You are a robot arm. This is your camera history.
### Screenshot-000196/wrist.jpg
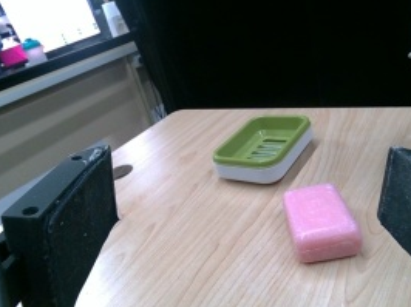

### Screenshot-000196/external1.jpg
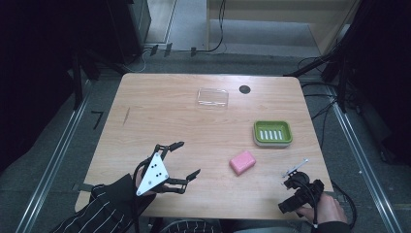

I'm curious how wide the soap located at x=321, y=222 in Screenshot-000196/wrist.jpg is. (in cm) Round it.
about 5 cm
